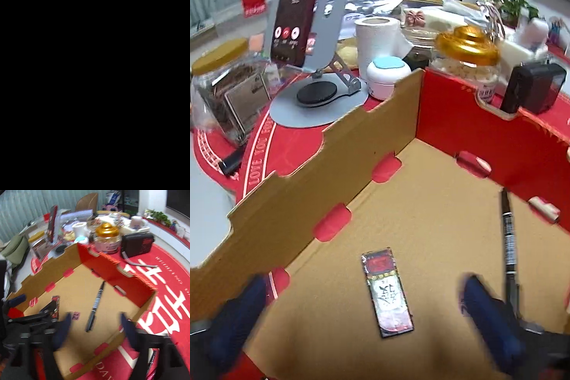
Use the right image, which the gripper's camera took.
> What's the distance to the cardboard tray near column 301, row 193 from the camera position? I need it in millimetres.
159 mm
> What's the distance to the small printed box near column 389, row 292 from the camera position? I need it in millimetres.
163 mm
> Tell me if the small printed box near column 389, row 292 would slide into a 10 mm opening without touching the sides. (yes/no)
No
